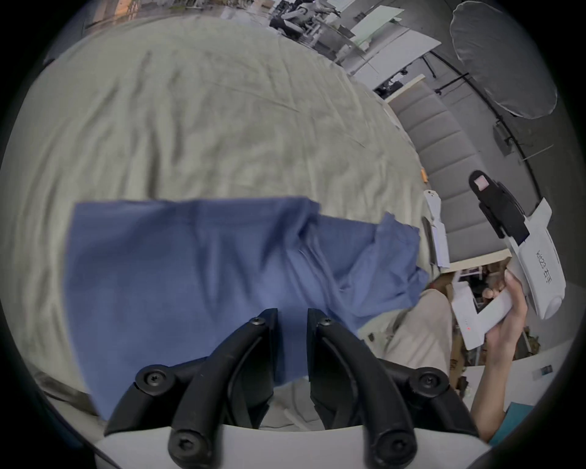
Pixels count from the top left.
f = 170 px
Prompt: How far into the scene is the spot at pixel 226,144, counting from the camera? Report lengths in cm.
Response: 15.5 cm

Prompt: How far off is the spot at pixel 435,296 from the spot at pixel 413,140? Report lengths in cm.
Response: 88.5 cm

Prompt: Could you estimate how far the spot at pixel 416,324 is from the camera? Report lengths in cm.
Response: 29.4 cm

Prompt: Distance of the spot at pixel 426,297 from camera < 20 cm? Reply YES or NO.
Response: NO

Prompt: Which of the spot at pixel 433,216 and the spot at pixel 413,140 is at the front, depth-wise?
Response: the spot at pixel 433,216

